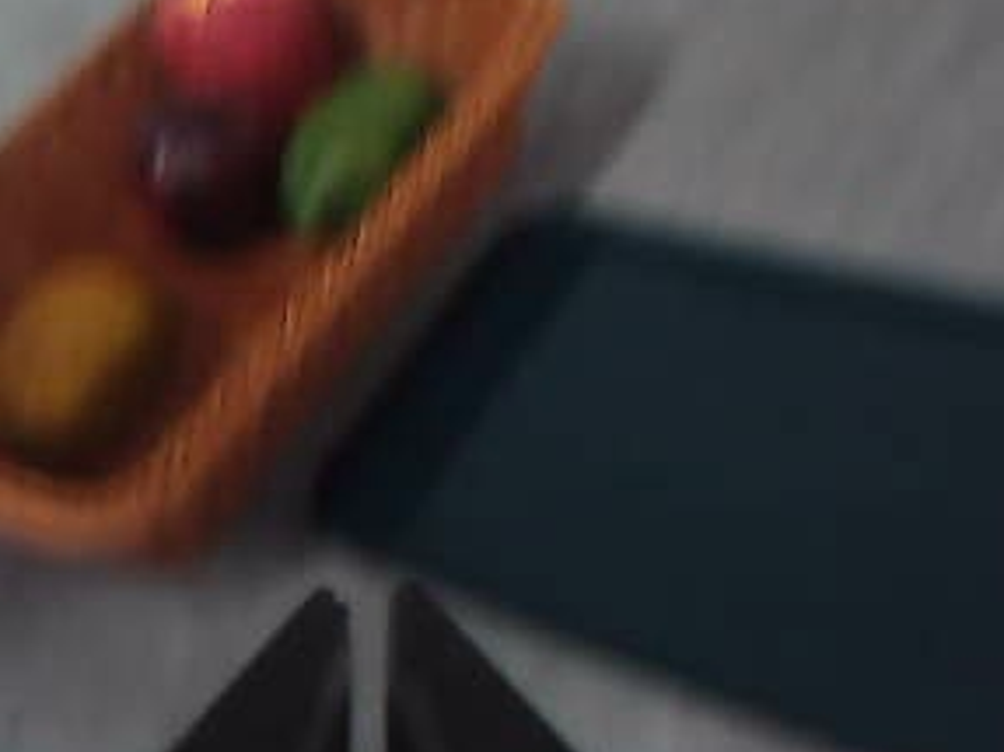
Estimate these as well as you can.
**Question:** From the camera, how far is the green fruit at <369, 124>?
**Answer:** It's roughly 55.7cm from the lens.

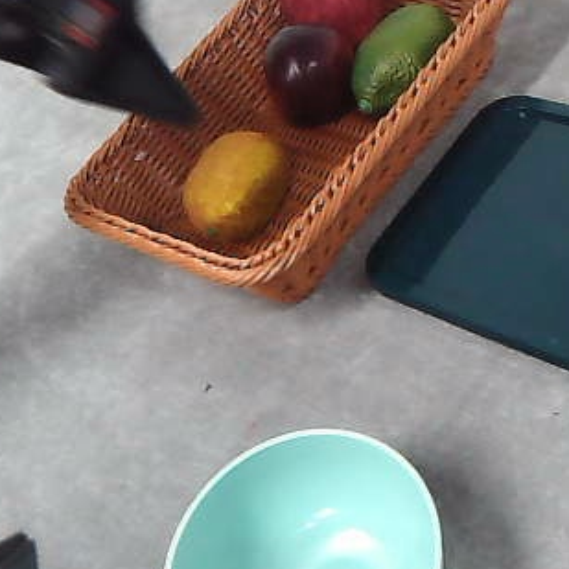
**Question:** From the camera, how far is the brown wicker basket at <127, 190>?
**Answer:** It's roughly 54.0cm from the lens.

